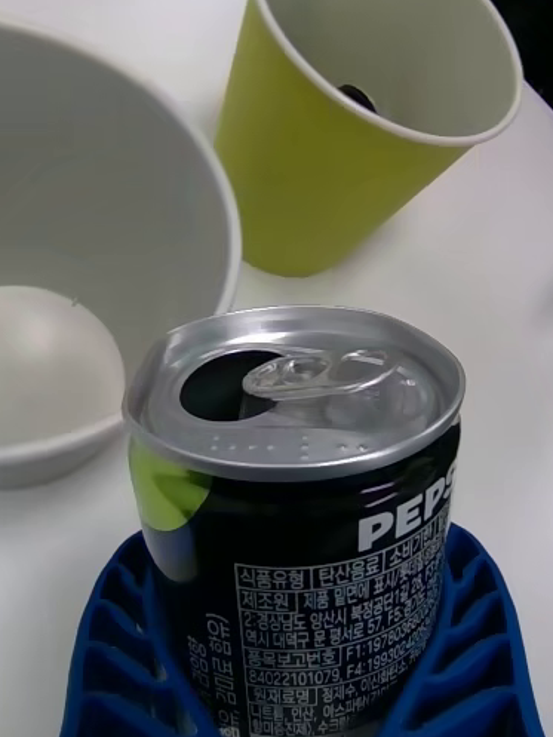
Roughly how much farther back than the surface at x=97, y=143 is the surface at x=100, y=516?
Depth difference is 11.0 cm.
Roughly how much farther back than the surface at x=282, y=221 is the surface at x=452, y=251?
Depth difference is 17.6 cm.
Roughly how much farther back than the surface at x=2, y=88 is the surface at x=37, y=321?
Depth difference is 16.1 cm.
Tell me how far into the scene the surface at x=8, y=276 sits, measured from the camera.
That's 43.6 cm.
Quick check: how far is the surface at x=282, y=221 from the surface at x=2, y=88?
About 22.2 cm, straight-line.
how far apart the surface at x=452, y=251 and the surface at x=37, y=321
Approximately 43.1 cm.
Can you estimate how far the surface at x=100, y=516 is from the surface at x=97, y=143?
Roughly 25.5 cm.
